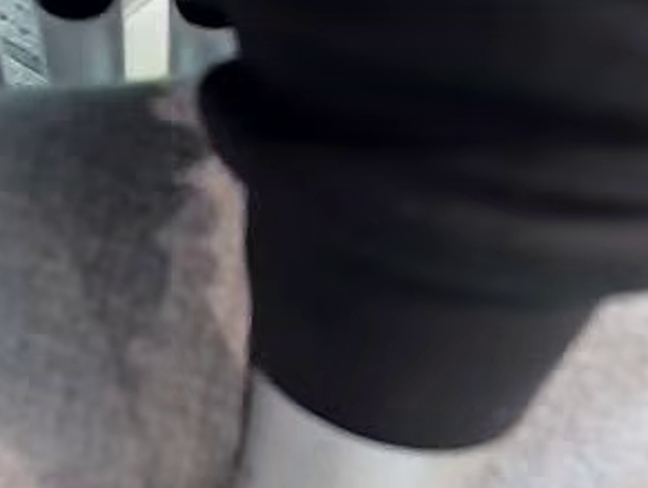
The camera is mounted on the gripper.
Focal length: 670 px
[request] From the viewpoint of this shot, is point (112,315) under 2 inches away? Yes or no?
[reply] no
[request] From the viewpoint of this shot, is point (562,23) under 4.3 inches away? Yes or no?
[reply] yes
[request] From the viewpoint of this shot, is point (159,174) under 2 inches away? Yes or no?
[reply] no
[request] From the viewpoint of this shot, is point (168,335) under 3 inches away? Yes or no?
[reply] no
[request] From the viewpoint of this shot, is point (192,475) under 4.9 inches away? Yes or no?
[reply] yes
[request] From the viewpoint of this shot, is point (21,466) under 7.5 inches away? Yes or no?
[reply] yes
